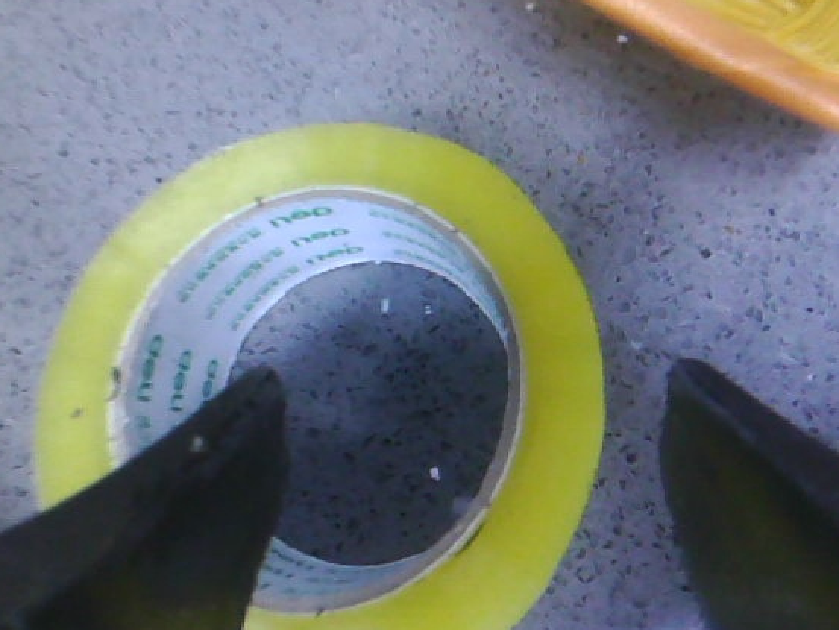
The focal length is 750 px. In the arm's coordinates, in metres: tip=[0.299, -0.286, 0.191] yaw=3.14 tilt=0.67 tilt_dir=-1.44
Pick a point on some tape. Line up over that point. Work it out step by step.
Tape: pixel (293, 205)
Going straight down, the gripper lands at: (486, 463)
Gap right in the picture ≈ -0.037 m
Gap up in the picture ≈ 0.048 m
Picture right, in the arm's axes = (cos(yaw), sin(yaw)) = (cos(3.14), sin(3.14)) = (-1.000, 0.002)
Picture up, in the arm's axes = (-sin(yaw), cos(yaw)) = (-0.002, -1.000)
Move = gap right · picture right + gap up · picture up = -0.037 · (-1.000, 0.002) + 0.048 · (-0.002, -1.000) = (0.037, -0.048) m
Goal = tip + move = (0.299, -0.286) + (0.037, -0.048) = (0.336, -0.334) m
Distance to move = √(0.037² + (-0.048)²) = 0.061 m
Lined up to begin with (within 0.02 m)? 0.061 ≥ 0.02, so no
